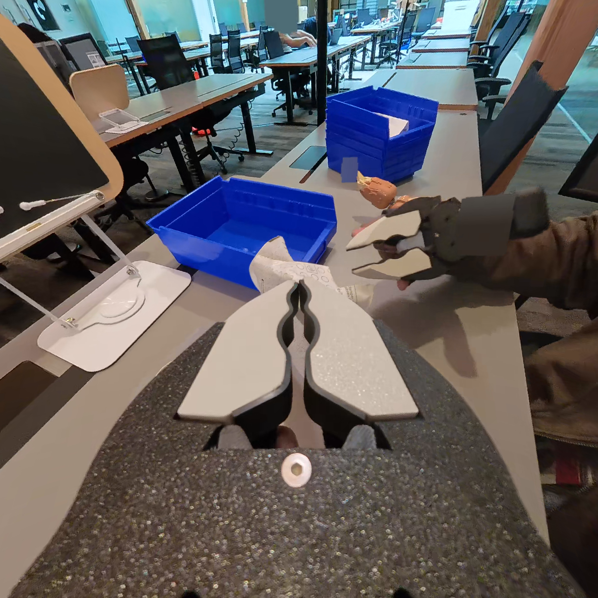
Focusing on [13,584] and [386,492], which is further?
[13,584]

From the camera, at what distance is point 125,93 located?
156.4 centimetres

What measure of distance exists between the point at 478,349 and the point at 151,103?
2.682 metres

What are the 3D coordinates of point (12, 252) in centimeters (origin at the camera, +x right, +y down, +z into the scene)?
(-37.7, -6.2, 33.0)

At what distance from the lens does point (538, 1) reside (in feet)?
14.386

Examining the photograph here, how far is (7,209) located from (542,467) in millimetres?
771

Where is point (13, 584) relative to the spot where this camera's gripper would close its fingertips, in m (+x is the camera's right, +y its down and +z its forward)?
(-0.265, 0.275, 0.089)

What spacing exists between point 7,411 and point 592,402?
2.421 feet

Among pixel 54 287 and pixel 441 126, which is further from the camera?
pixel 54 287

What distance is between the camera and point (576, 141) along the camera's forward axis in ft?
9.499

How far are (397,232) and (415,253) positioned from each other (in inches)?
1.33

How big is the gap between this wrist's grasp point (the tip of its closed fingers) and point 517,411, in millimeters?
347

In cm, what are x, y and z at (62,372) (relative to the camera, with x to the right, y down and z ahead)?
(-35.6, 11.0, 37.8)

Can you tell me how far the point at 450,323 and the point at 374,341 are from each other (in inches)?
14.85

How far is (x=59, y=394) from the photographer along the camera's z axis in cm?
35.4

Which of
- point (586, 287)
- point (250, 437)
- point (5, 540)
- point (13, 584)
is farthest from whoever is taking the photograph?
point (586, 287)

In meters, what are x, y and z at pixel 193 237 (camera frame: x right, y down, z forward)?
(-0.175, -0.102, 0.417)

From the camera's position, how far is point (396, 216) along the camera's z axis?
0.940 ft

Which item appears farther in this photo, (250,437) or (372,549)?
(250,437)

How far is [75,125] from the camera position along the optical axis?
38.1cm

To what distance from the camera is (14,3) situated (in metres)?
4.960

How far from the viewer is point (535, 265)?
36.4cm

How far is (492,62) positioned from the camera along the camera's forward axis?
3.190 metres

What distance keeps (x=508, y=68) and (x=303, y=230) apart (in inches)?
276.61

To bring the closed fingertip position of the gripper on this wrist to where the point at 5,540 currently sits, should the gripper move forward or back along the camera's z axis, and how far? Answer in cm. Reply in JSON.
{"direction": "forward", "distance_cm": 11.0}

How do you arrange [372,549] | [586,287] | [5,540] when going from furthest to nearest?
[586,287] → [5,540] → [372,549]

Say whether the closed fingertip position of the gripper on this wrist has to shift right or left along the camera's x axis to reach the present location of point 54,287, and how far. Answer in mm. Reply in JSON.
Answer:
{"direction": "left", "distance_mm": 1706}
